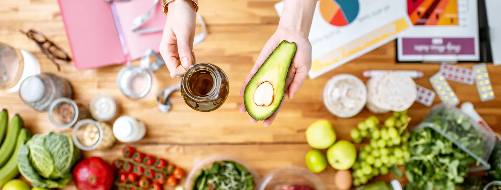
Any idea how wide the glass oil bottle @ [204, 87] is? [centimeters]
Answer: 7.5 cm
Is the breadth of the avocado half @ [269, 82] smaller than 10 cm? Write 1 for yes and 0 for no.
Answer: 1
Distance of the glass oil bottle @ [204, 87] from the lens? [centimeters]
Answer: 53.9 cm
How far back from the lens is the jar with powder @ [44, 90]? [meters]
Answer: 0.712 m
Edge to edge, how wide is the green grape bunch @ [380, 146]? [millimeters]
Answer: 131 mm
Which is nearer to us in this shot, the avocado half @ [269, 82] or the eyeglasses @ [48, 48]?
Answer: the avocado half
